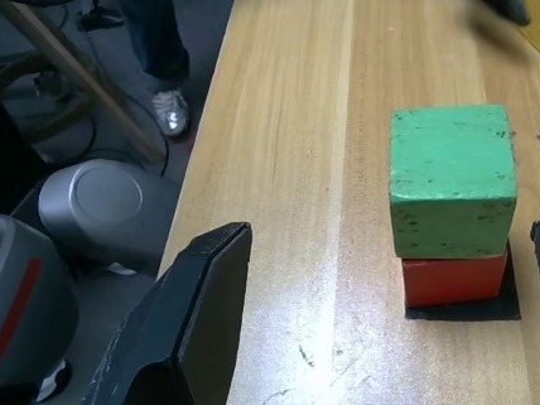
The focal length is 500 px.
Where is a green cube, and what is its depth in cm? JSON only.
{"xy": [452, 164], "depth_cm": 15.6}
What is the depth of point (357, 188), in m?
0.252
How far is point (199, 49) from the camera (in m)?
1.529
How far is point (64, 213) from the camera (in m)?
0.410
